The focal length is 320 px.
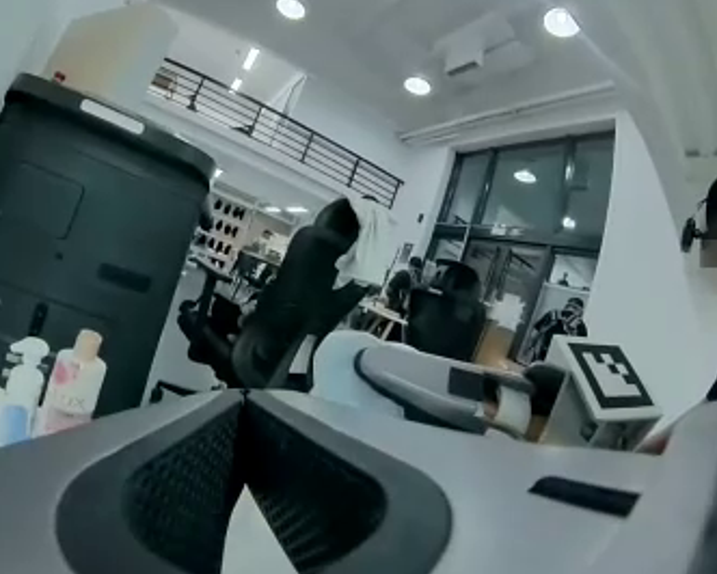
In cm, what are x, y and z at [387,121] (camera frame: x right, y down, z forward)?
(81.6, -366.0, 693.4)

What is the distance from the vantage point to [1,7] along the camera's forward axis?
0.16m

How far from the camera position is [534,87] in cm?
469.2

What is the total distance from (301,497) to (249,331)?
108.7cm

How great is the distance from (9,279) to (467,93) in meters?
7.07

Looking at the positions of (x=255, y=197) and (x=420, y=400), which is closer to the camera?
(x=420, y=400)

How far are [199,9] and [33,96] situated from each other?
642.8 centimetres

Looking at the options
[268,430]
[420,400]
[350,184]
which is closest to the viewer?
[268,430]

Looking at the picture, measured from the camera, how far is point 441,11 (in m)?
4.12

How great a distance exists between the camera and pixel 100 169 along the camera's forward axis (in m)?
0.47

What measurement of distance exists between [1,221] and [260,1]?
6.04 metres

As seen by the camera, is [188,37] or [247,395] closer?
[247,395]

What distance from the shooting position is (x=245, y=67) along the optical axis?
5.01 meters

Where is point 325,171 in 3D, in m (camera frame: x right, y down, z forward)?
(-0.618, -2.384, 6.488)

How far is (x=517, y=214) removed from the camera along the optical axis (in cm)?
570.3

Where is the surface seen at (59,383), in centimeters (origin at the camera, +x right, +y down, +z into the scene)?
(-34.5, 13.7, 28.5)

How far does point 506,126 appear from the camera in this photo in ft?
18.03

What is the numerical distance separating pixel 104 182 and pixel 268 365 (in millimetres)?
841

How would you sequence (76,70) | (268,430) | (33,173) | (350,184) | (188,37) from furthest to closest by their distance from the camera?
(350,184), (188,37), (76,70), (33,173), (268,430)

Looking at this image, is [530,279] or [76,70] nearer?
[76,70]

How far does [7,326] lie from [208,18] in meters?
6.72

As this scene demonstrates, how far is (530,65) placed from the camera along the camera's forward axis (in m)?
4.66

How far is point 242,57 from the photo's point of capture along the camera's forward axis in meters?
4.92
